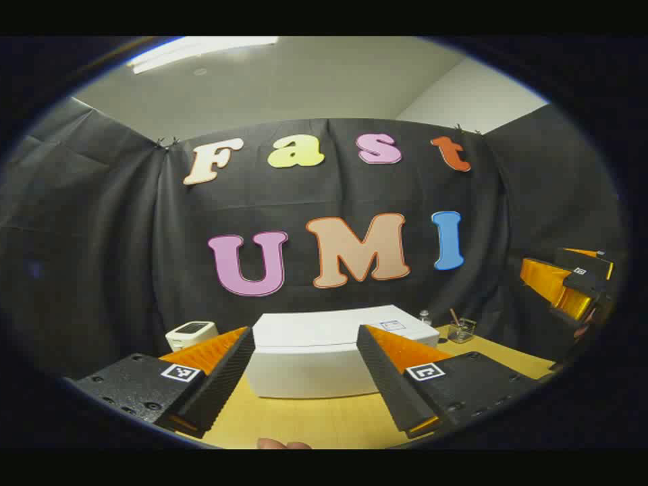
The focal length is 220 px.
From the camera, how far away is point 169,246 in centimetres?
69.1

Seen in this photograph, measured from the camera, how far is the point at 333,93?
146.6cm

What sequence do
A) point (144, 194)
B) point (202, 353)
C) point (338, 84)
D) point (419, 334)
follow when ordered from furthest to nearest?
point (338, 84) → point (144, 194) → point (419, 334) → point (202, 353)

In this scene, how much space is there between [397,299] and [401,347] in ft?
2.212

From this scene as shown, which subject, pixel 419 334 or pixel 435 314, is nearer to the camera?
pixel 419 334

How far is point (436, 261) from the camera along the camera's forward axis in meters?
0.741

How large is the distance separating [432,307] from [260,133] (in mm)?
1036

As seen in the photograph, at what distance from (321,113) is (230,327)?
208.0cm

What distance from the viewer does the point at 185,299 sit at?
0.679 meters

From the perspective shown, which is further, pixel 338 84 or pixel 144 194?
pixel 338 84

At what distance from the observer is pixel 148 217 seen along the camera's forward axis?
68.0 cm

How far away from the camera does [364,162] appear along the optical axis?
0.765 metres

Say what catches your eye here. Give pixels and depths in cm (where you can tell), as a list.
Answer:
- white gadget [192,333]: 56.3 cm
- microwave [317,358]: 37.3 cm
- wooden table [304,418]

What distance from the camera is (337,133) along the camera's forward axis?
2.535 ft

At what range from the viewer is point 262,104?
4.909 feet

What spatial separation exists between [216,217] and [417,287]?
2.613 ft

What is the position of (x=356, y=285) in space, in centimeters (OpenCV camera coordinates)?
(11.4, 16.5, 71.8)

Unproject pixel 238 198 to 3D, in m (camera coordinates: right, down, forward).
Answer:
(-0.307, -0.188, 0.724)
